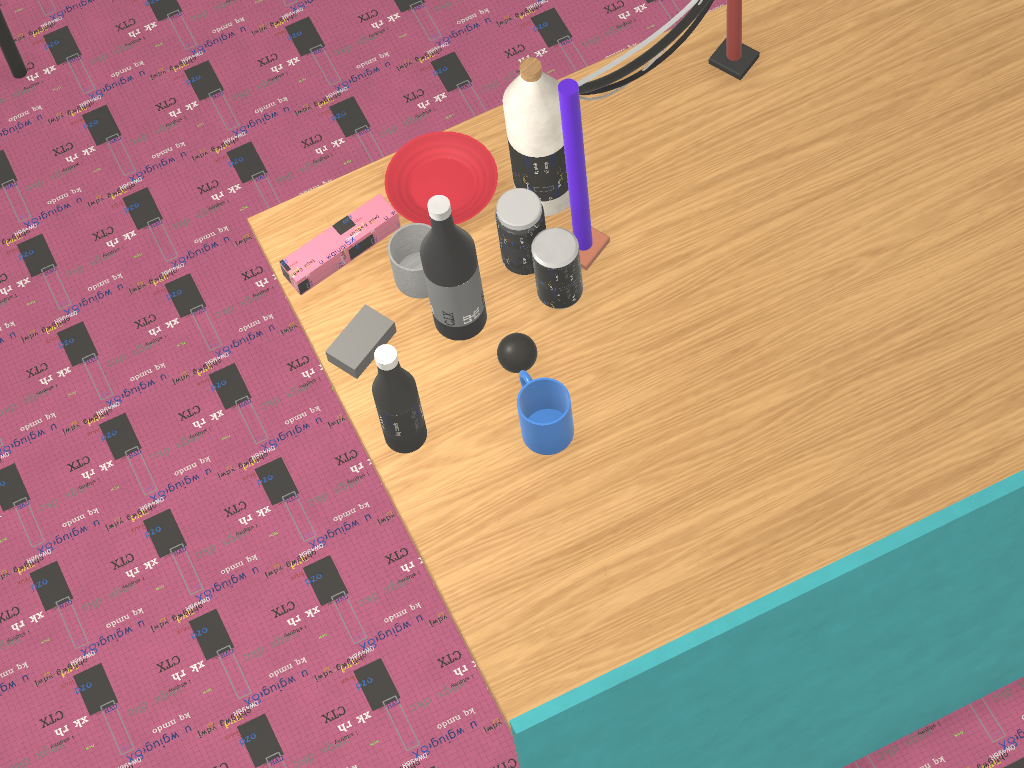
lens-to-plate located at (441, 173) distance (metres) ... 3.59
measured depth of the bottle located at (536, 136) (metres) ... 3.37
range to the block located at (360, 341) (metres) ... 3.44
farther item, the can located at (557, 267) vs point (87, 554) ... point (87, 554)
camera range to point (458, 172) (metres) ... 3.59
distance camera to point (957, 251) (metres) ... 3.47
